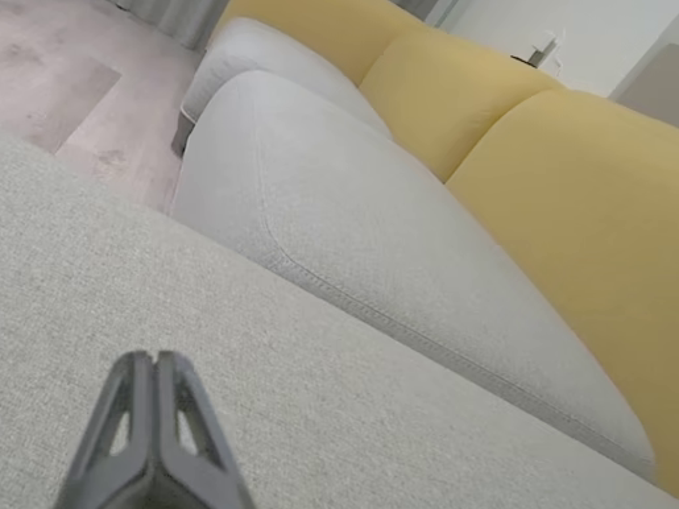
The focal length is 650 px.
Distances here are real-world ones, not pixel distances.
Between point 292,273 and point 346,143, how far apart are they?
1.731 feet

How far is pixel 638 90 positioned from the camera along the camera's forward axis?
191.7cm

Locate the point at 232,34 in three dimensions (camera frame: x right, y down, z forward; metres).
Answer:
(-0.332, -0.680, 2.055)

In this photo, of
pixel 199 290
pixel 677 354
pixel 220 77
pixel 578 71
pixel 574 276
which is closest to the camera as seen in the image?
pixel 199 290

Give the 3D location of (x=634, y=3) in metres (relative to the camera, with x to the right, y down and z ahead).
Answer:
(0.780, -0.682, 2.107)

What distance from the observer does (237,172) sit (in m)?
0.870

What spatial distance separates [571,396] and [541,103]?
3.352 ft

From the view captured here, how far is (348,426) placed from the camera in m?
0.312

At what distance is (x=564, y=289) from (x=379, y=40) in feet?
6.175

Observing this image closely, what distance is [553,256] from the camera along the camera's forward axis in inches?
49.41

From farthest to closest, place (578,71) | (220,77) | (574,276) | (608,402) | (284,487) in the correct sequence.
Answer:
(578,71), (220,77), (574,276), (608,402), (284,487)

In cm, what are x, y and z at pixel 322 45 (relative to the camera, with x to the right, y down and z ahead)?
(-8.7, -85.8, 283.4)

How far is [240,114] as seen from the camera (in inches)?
46.00

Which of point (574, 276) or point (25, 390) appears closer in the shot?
point (25, 390)

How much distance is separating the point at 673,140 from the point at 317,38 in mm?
1834

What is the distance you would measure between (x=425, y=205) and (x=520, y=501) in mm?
739

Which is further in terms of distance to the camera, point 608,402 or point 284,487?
point 608,402

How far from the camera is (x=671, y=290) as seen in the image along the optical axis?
1.014m

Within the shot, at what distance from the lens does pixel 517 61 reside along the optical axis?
1.986 meters

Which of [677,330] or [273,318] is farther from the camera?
[677,330]

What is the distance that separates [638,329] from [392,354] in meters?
0.674

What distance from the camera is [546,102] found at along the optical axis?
163.8 cm

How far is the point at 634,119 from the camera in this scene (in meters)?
1.408
